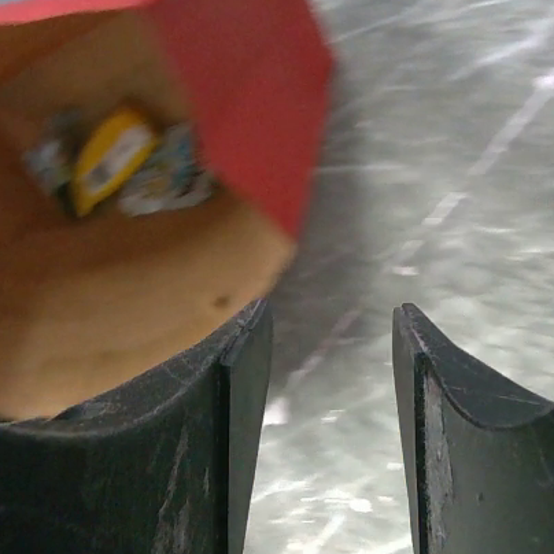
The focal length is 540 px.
[request] If air were blown at the pale blue-white packet near (173, 177) from the photo's middle outward, which way would the pale blue-white packet near (173, 177) be pushed, left or right?
[reply] left
[request] Cropping away the half of the image with the yellow packet near (110, 155), which half would be kept, left or right?
[reply] right
